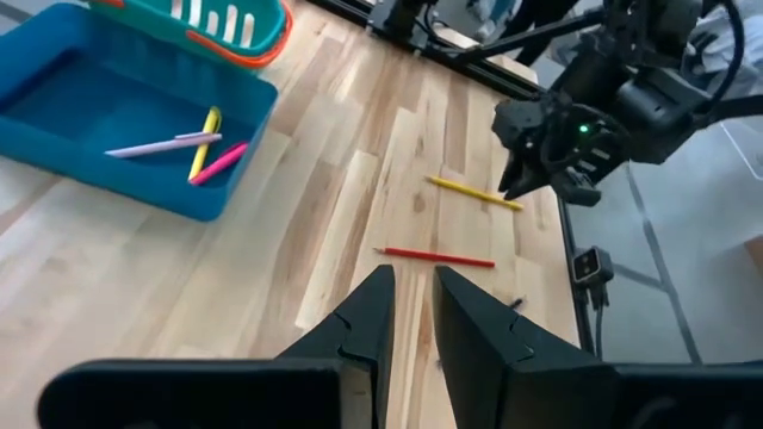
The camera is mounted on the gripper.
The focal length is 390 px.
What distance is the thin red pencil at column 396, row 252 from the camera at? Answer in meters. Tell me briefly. The thin red pencil at column 396, row 252 sits about 0.480 m away.
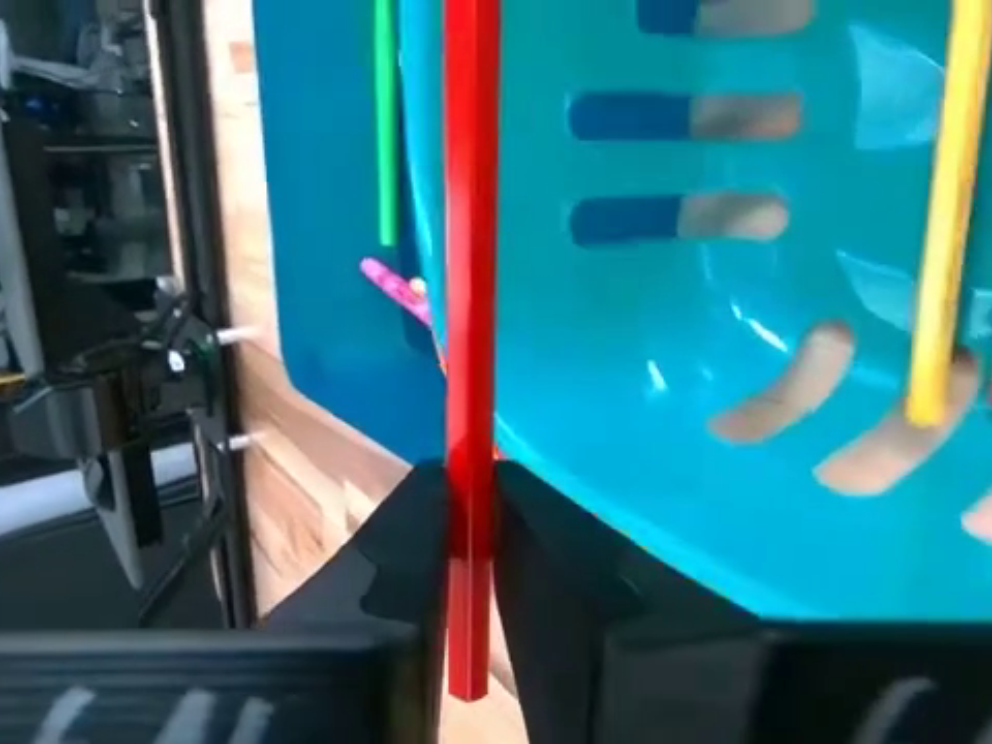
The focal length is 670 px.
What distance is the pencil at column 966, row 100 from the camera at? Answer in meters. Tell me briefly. The pencil at column 966, row 100 sits about 0.145 m away.
